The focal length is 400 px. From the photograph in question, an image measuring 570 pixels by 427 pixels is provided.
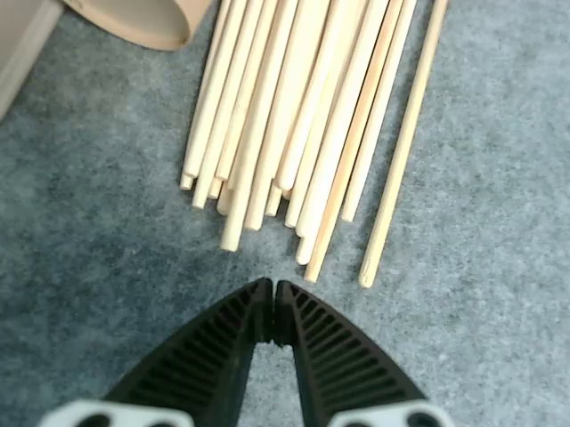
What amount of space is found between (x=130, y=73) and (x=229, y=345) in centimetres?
11.4

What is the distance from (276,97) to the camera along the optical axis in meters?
0.15

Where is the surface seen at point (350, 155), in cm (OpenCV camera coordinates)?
(2.1, -2.3, 15.6)

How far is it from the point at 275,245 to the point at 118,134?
0.231 ft

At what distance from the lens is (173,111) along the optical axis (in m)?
0.15

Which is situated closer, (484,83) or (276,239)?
(276,239)

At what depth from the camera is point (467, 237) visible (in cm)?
16.2

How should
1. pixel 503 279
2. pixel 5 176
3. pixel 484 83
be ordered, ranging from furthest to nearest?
pixel 484 83 → pixel 503 279 → pixel 5 176

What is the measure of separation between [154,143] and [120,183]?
0.02m

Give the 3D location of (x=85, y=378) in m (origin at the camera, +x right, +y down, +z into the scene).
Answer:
(-0.067, 0.052, 0.128)

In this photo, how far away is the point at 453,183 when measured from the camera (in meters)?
0.17

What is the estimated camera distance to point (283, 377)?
138 millimetres

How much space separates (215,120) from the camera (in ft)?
0.48

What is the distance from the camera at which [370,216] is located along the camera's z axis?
0.515 feet

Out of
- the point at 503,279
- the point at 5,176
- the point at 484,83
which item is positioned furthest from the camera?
the point at 484,83

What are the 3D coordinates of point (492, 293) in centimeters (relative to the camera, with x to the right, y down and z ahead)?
(7.7, 3.1, 15.8)

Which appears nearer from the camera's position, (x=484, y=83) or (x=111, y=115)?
(x=111, y=115)

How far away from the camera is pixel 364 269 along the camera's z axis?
146 mm

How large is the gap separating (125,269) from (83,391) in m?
0.04

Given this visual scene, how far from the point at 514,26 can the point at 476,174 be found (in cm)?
8.2

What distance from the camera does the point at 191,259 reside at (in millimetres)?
142

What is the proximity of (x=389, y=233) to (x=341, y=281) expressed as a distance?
1.08 inches
